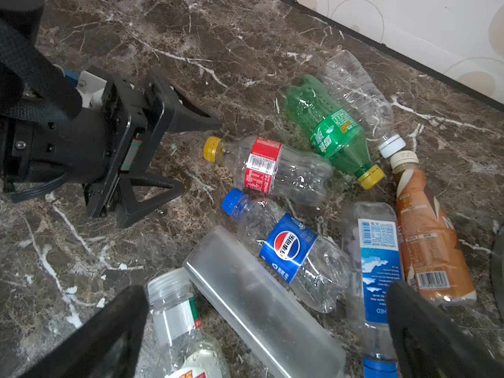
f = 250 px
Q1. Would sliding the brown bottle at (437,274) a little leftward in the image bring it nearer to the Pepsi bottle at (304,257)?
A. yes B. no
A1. A

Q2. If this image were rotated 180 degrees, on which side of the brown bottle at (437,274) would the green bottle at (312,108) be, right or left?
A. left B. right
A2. B

